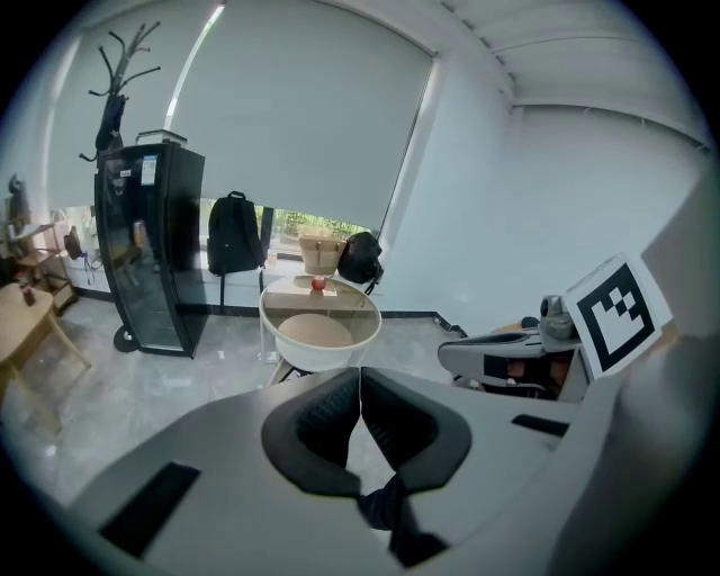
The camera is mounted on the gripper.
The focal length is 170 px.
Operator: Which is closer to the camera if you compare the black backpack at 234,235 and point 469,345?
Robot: point 469,345
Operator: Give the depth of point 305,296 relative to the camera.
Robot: 89 centimeters
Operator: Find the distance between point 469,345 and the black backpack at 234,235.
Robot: 123 centimeters
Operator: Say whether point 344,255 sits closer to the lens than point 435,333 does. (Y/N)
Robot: Y
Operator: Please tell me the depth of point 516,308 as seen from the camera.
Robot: 133 centimeters
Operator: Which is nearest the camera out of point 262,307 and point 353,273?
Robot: point 262,307
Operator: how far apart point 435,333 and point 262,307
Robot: 177 centimeters
